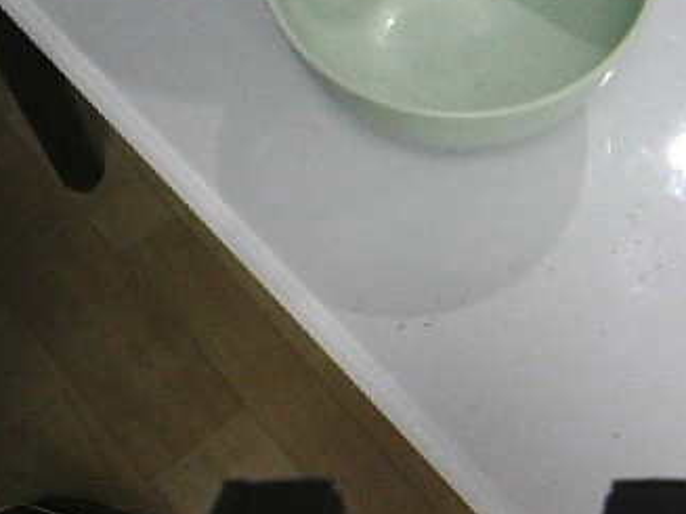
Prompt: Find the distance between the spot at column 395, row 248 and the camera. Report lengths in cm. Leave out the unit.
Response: 36.8

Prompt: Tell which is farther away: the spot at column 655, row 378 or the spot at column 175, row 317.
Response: spot at column 175, row 317

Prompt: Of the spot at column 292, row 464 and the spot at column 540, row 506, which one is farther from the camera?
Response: spot at column 292, row 464

